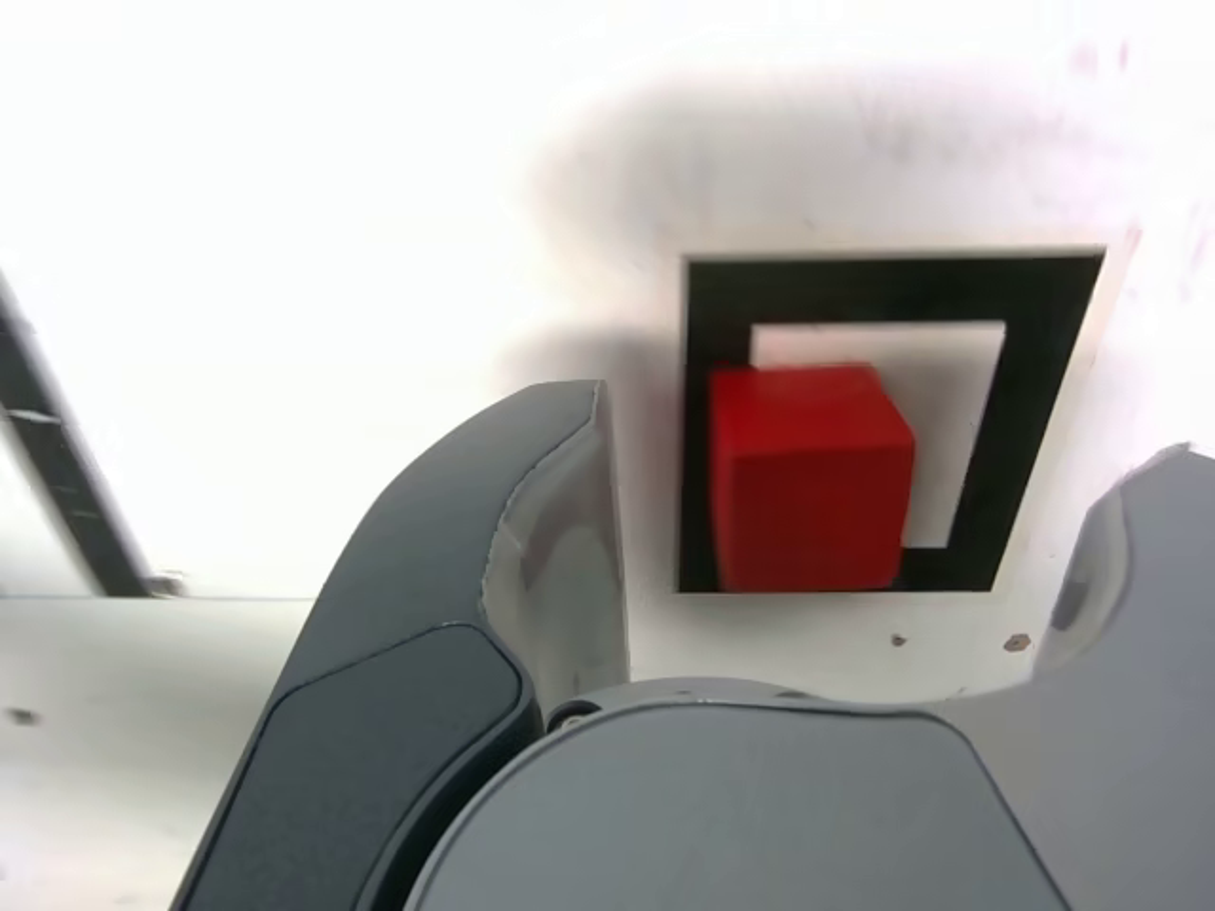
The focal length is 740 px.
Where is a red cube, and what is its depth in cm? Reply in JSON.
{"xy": [811, 456], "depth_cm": 16.0}
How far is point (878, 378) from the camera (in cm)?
18.1
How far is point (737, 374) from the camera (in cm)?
18.6
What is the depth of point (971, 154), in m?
0.159
